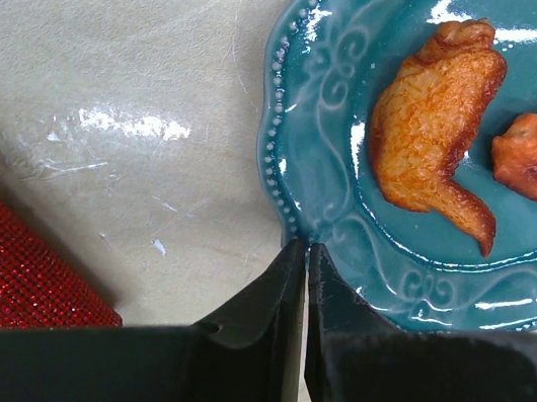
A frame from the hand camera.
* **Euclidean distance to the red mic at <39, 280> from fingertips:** 0.096 meters
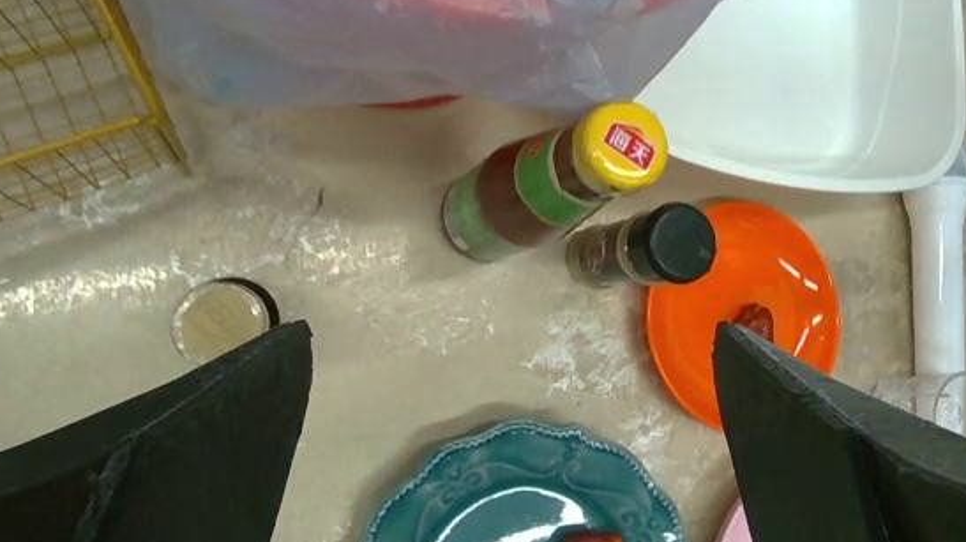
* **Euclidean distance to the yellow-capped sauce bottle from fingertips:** 0.121 meters
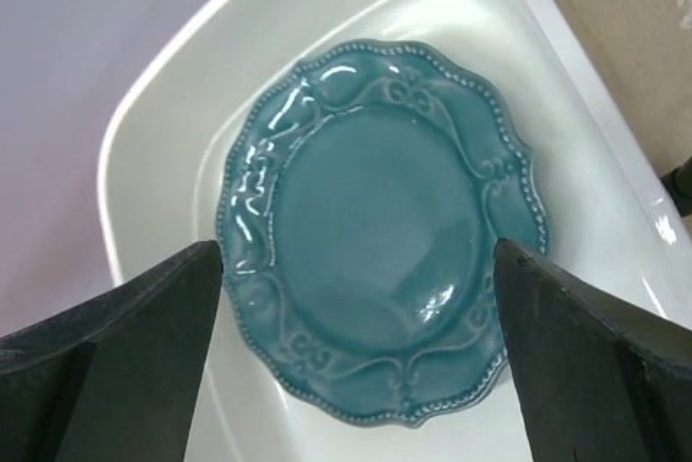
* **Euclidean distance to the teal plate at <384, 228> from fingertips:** 0.161 meters
